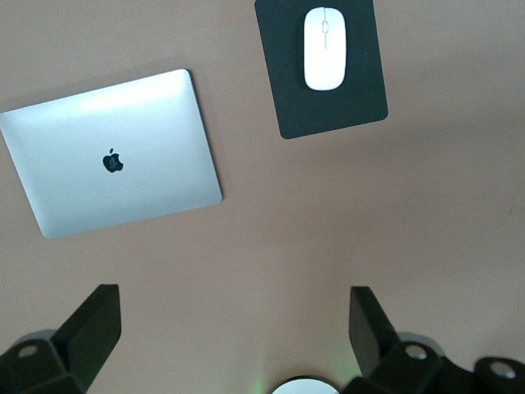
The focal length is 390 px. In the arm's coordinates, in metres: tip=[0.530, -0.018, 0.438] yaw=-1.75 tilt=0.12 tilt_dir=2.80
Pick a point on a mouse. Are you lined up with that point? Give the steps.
Mouse: pixel (324, 48)
Where the gripper would land: (258, 138)
Gap right in the picture ≈ 0.096 m
Gap up in the picture ≈ 0.128 m
Picture right, in the arm's axes = (cos(yaw), sin(yaw)) = (cos(-1.75), sin(-1.75)) = (-0.178, -0.984)
Picture up, in the arm's axes = (-sin(yaw), cos(yaw)) = (0.984, -0.178)
Move = gap right × picture right + gap up × picture up = 0.096 × (-0.178, -0.984) + 0.128 × (0.984, -0.178) = (0.109, -0.117) m
Target = tip + move = (0.530, -0.018) + (0.109, -0.117) = (0.639, -0.135) m
Distance to move = √(0.109² + (-0.117)²) = 0.160 m
Lined up (within 0.02 m)? 0.160 ≥ 0.02, so no
